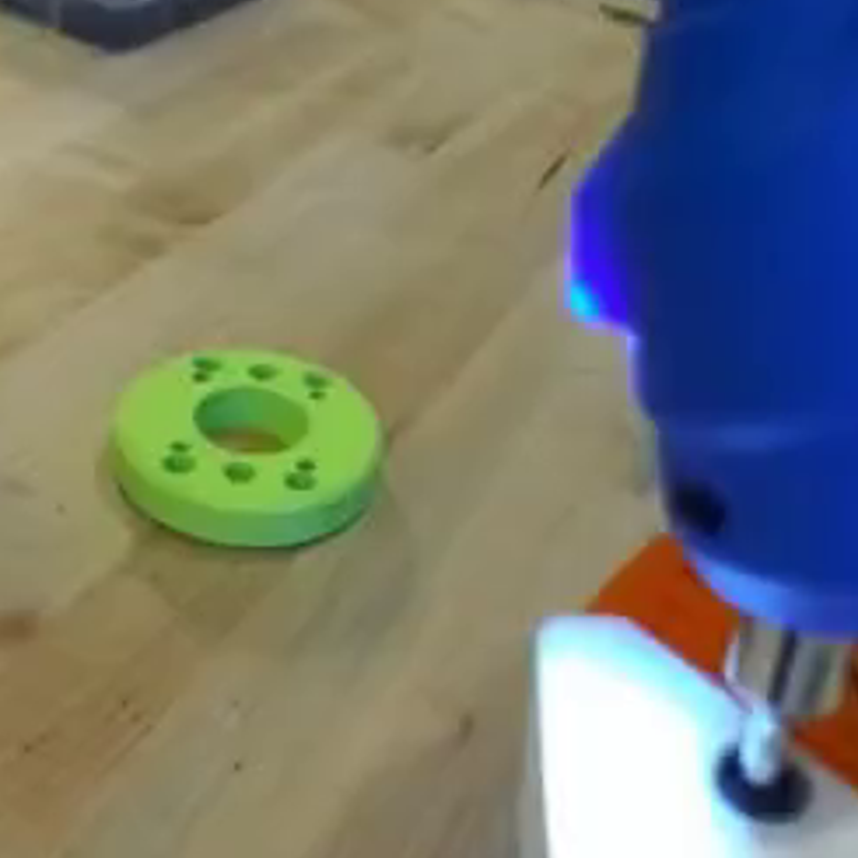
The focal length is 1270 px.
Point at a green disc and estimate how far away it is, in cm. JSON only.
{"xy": [250, 443], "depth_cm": 43.6}
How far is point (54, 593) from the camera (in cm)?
37.7
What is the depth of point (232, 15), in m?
0.764
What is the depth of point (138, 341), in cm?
48.7
